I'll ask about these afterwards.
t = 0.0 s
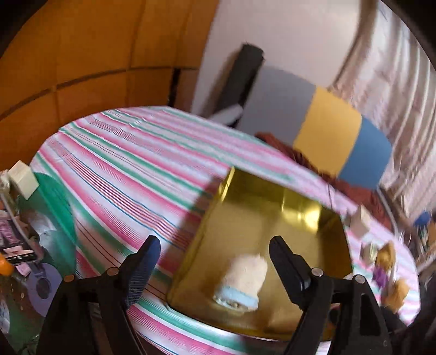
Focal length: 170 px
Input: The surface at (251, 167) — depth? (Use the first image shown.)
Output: 43.4 centimetres
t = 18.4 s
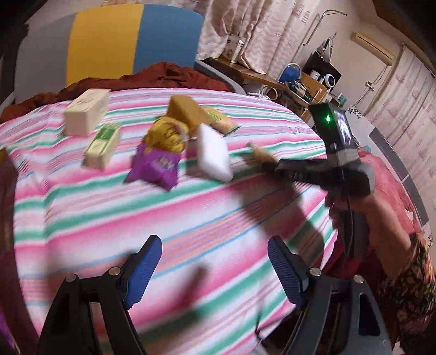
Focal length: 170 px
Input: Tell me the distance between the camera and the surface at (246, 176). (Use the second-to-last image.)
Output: 33.3 centimetres
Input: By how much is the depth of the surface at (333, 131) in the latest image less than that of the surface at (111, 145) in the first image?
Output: 22.2 centimetres
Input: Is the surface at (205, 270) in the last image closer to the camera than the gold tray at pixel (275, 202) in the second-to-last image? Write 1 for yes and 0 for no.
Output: 1
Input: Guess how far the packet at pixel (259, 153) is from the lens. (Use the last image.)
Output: 30.7 centimetres
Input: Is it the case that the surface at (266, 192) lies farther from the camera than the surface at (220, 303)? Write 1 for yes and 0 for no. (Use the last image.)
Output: 1
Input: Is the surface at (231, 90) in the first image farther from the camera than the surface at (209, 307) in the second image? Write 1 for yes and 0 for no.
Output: 1
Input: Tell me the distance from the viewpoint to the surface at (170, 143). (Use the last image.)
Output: 21.1 centimetres
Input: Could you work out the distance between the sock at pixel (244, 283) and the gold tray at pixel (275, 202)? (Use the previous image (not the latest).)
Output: 22.1 centimetres
